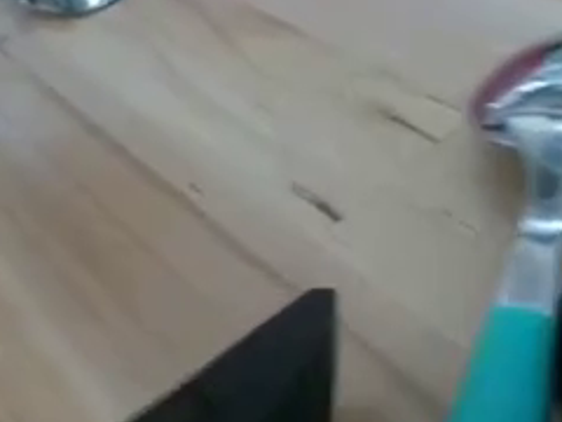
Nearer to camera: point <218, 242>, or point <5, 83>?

point <218, 242>

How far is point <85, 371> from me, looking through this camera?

roughly 12.3 cm

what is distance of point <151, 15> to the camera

roughly 20.0 cm

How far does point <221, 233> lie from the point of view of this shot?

roughly 13.6 cm

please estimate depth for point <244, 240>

roughly 13.3 cm

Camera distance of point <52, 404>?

roughly 12.1 cm

